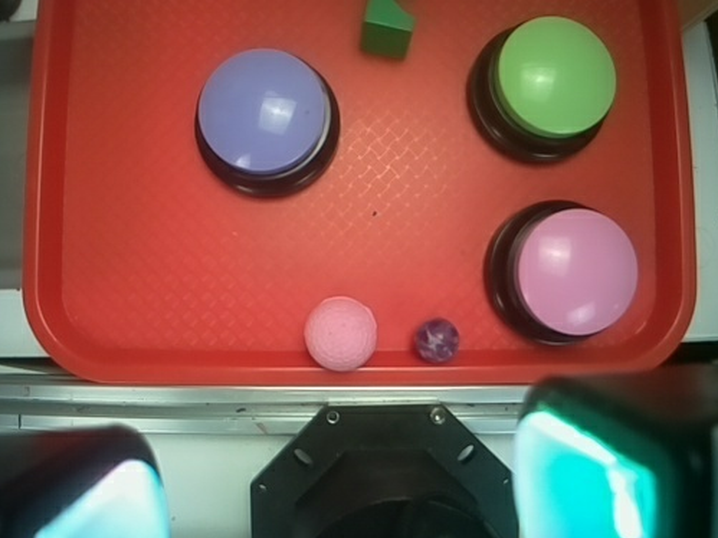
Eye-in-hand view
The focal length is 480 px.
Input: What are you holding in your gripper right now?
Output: Nothing
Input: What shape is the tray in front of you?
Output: It's a rectangle with rounded corners.
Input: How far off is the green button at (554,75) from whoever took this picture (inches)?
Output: 10.6
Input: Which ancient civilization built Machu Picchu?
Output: The Inca
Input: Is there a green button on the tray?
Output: Yes, there is.
